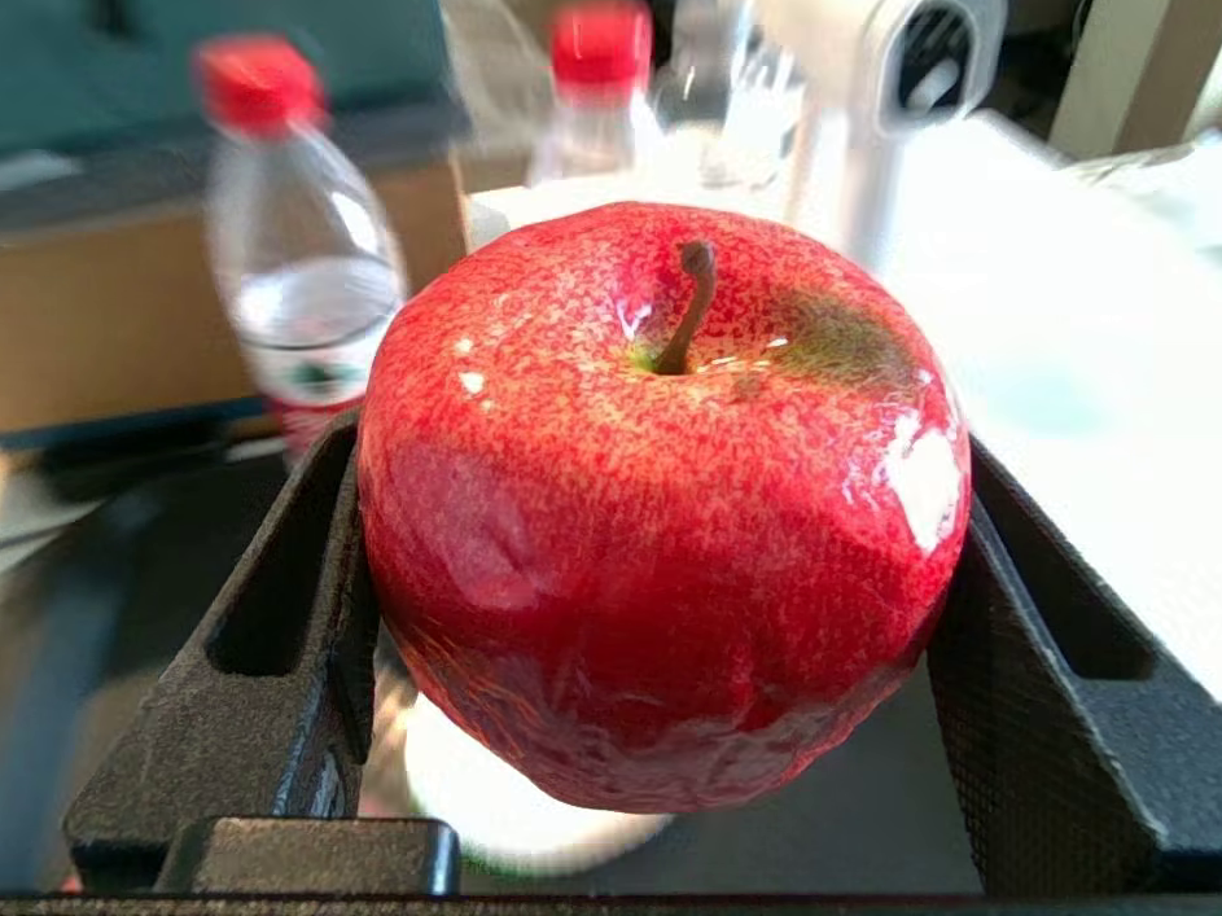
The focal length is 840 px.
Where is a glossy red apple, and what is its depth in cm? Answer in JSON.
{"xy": [652, 529], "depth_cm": 6.9}
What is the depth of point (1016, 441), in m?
0.406
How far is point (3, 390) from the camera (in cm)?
41.5
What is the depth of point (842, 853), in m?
0.277
